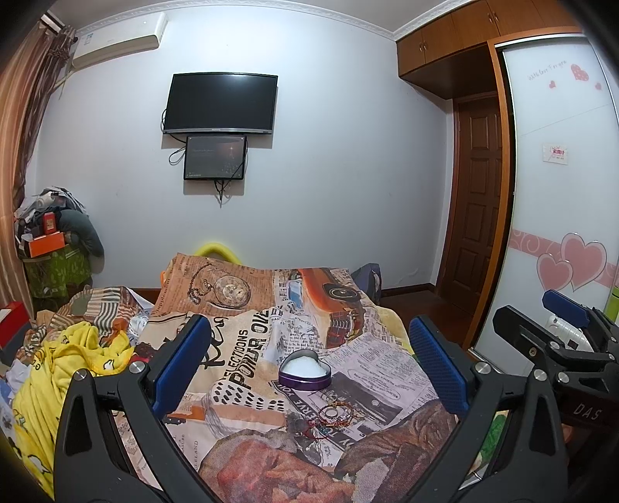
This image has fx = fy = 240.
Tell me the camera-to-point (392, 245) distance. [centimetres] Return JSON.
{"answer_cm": 201.4}
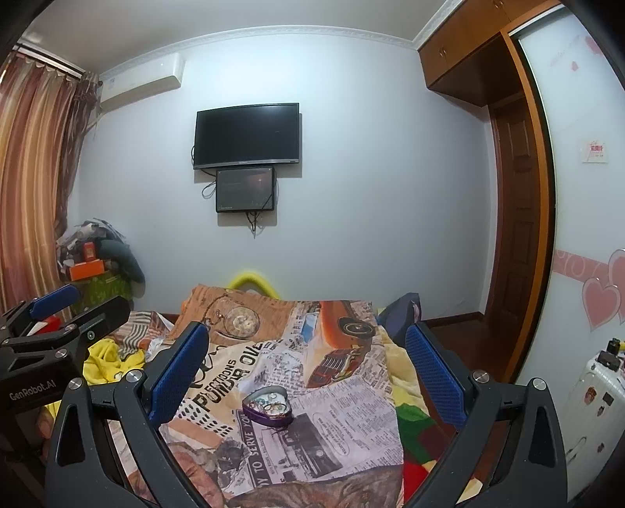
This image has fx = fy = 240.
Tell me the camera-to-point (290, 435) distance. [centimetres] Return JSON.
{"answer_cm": 35.0}
